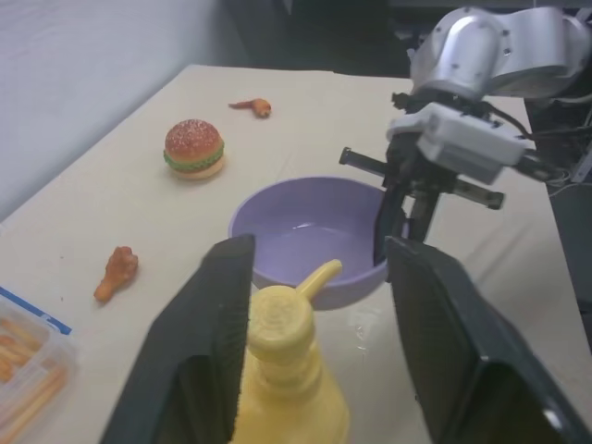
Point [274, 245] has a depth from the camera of 0.310 meters.
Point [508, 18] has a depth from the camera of 0.264 meters.
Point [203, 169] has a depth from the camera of 0.547 meters.
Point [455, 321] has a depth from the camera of 0.066 meters.
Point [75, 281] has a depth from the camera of 0.424 meters.
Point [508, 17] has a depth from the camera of 0.264 meters.
